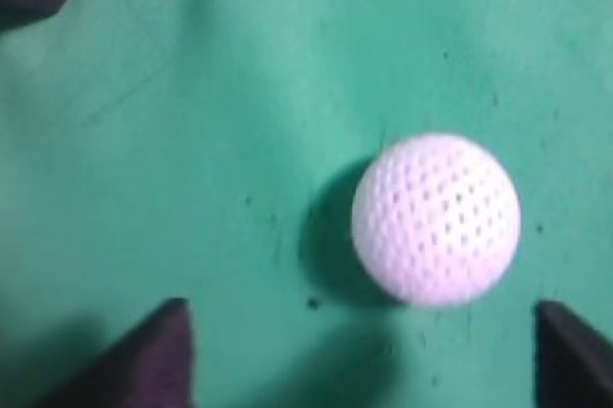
Prompt: To get the ball out of the picture by the longest sideways route, do I slide it left or right?
(A) left
(B) right
Response: (A)

Prompt: Which side of the image, right or left, is nearer to the ball?
(A) left
(B) right
Response: (B)

